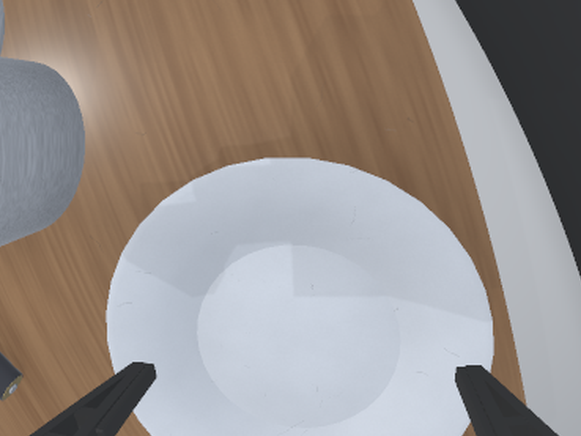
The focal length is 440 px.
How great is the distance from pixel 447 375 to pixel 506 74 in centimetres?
69.8

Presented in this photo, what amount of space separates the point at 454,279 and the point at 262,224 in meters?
0.067

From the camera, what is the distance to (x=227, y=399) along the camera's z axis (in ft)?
0.557

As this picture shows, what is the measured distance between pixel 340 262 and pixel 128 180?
0.086m

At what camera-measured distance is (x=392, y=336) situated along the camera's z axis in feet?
0.511

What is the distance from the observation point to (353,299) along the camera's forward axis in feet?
0.509

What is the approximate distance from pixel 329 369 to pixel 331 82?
0.347 feet

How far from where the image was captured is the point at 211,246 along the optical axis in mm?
152

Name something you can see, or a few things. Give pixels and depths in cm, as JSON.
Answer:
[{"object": "plate", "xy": [299, 331], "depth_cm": 16.0}]

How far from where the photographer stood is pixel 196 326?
165mm

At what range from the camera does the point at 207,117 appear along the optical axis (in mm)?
154

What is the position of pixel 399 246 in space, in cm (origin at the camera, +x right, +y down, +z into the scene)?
(3.5, 0.9, 14.0)

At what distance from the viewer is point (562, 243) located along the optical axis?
765mm

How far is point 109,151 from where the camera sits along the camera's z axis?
0.527ft

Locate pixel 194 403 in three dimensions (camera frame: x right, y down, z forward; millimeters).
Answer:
(-41, 74, 166)
